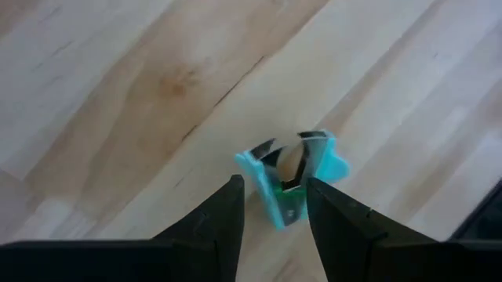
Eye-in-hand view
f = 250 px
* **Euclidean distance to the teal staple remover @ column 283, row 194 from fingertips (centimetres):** 2
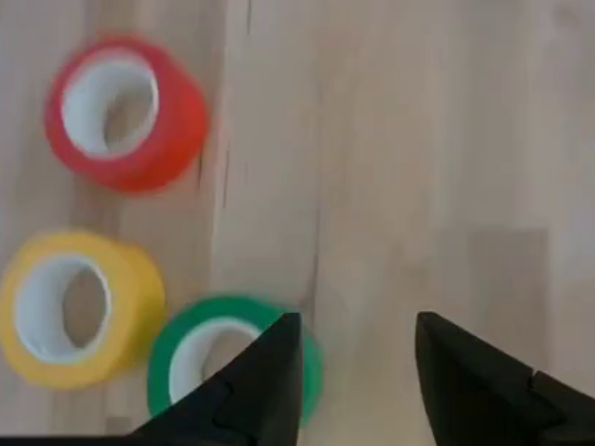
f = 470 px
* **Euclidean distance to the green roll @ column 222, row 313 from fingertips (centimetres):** 9
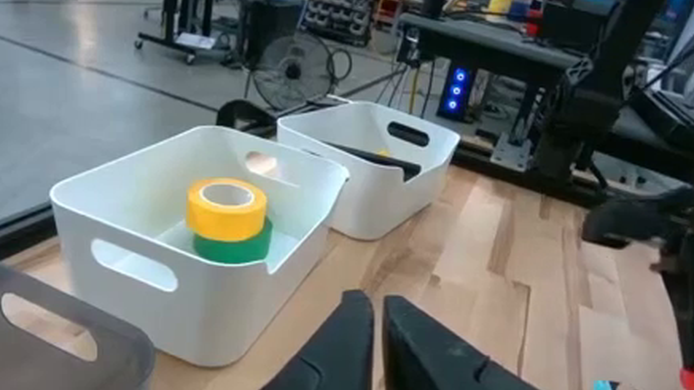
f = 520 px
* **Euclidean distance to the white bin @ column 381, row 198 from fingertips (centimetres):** 37
